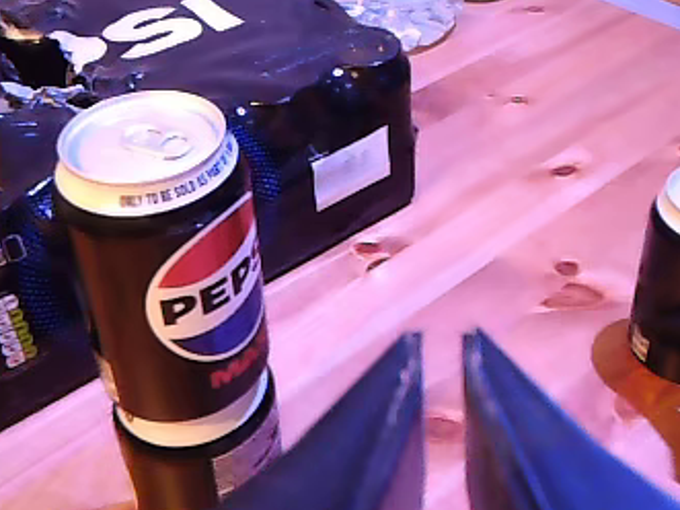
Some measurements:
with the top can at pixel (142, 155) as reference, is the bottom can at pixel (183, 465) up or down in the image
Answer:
Down
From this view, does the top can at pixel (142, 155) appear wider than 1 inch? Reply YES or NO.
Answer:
YES
